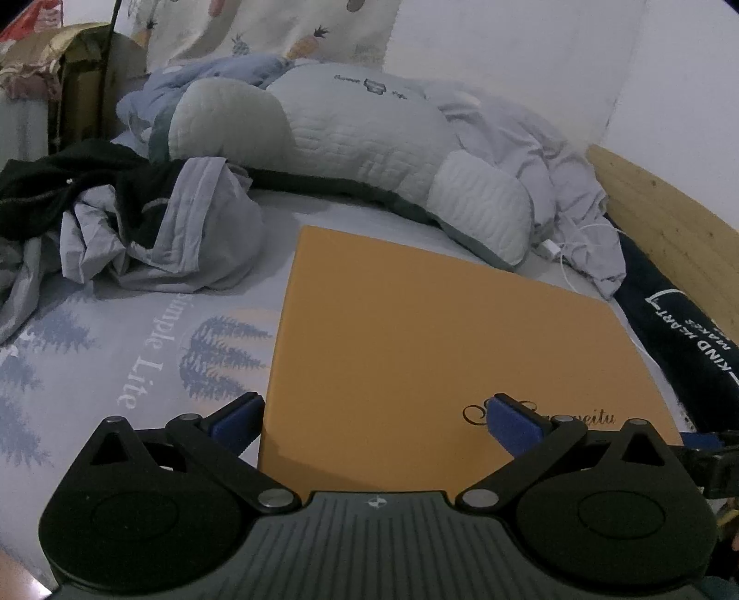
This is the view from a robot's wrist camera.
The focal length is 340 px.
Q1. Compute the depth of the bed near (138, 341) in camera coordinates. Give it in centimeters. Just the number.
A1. 29.5

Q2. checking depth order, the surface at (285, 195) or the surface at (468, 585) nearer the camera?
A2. surface at (468, 585)

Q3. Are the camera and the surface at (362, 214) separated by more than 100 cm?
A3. No.

